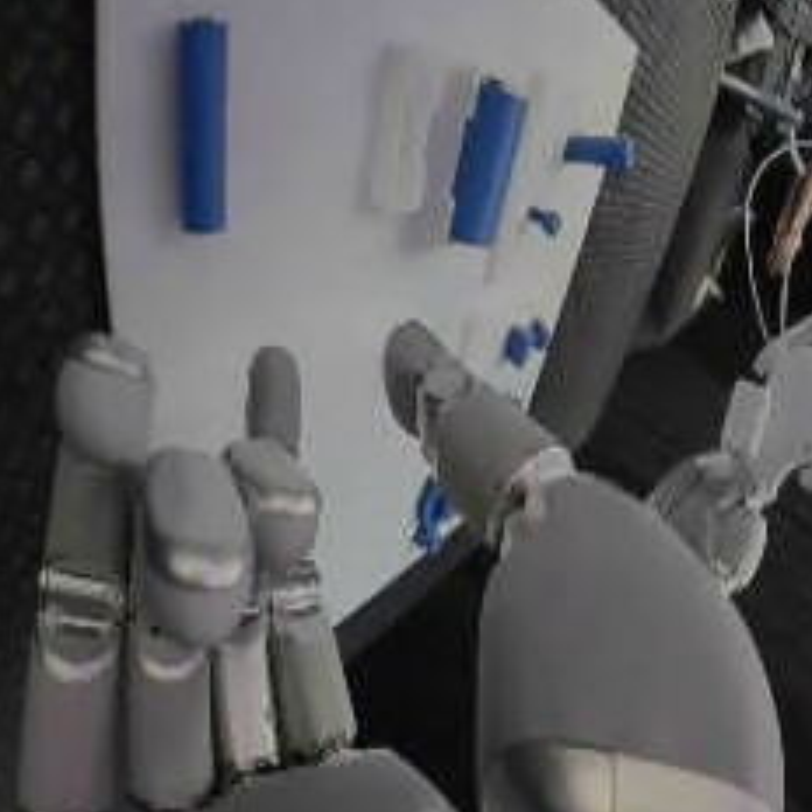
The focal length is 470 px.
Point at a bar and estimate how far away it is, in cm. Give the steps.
Position in the image: (201, 127)
Edge pixels: (203, 19), (203, 232)
Size in the image = 232 - 19 = 213 px
True size ≈ 5.0 cm
Distance = focal length · true size / size in the image = 470 · 5.0 / 213 = 11.0 cm
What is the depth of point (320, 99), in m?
0.15
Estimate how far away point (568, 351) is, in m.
0.48
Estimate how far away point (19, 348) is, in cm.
12.2
